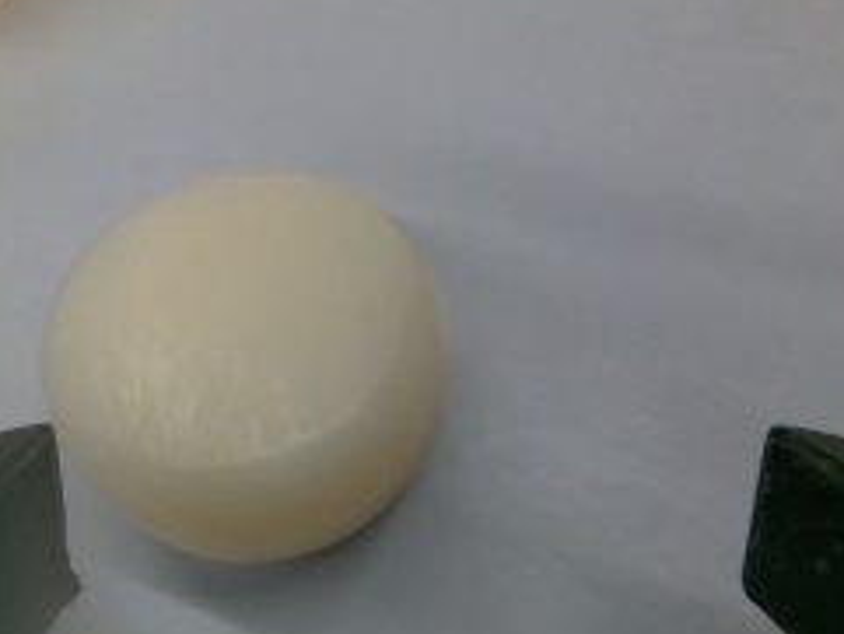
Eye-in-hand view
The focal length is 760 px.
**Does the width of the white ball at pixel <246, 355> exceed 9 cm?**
no

